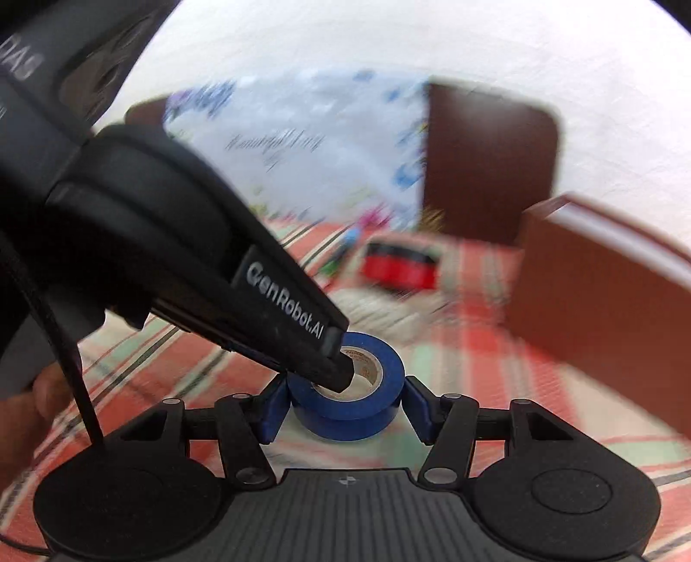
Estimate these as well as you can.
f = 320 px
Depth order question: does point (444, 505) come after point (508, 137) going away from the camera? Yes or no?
no
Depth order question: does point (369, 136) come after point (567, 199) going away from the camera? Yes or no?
yes
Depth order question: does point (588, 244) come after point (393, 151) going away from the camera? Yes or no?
no
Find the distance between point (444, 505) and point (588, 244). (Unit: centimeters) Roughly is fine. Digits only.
20
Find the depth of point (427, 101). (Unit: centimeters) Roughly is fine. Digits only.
38
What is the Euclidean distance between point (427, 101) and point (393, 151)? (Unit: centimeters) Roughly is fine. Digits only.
9
